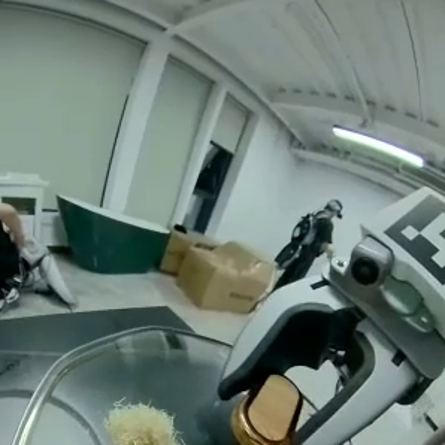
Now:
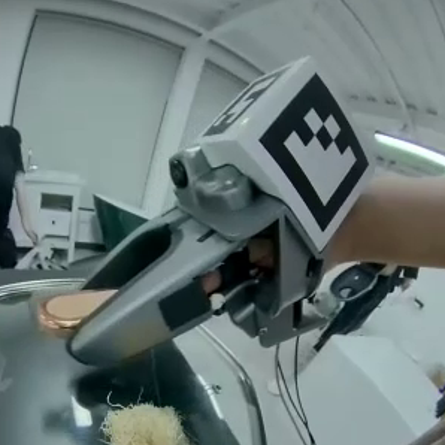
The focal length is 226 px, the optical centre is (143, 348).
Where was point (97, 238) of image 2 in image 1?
[62, 240]
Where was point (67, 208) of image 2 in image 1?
[30, 211]
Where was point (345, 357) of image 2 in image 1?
hidden
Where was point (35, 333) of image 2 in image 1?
hidden
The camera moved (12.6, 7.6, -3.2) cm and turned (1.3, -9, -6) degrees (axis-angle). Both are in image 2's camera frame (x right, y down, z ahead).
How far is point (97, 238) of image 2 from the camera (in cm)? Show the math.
Match in image 1: (62, 240)
Lens distortion: too large to triangulate
Depth: about 253.2 cm
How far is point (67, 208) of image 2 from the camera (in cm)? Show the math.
Match in image 1: (30, 211)
Lens distortion: too large to triangulate
Depth: about 182.0 cm
